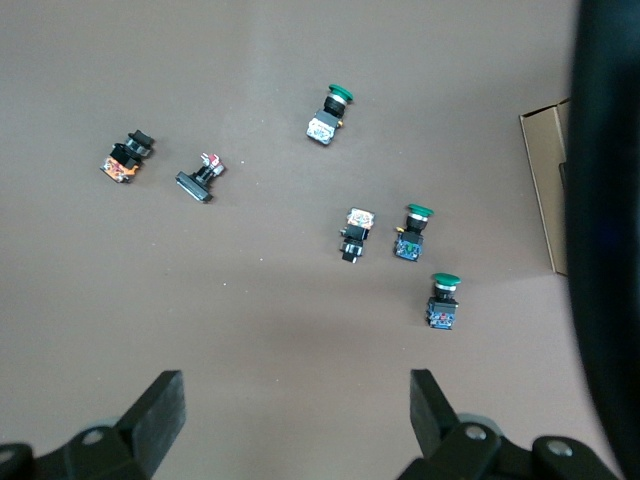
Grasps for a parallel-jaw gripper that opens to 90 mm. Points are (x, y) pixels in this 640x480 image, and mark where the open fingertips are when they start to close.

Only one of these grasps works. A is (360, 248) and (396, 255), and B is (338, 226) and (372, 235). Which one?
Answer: B

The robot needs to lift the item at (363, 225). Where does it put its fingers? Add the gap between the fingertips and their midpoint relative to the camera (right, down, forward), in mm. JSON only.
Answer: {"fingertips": [[336, 229], [371, 240]], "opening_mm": 54, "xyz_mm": [46, -9, 566]}

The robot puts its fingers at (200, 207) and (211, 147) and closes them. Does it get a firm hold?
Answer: Yes

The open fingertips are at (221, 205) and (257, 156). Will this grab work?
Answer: No

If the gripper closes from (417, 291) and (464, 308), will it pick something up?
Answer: Yes

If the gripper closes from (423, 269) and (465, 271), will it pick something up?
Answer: No

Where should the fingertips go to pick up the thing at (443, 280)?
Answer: [[422, 295], [459, 303]]

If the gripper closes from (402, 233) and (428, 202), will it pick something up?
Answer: No

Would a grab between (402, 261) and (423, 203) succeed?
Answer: Yes

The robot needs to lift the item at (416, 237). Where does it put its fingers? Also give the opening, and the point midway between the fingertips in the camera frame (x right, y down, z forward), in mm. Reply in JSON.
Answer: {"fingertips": [[393, 226], [428, 237]], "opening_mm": 53, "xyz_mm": [129, -14, 565]}

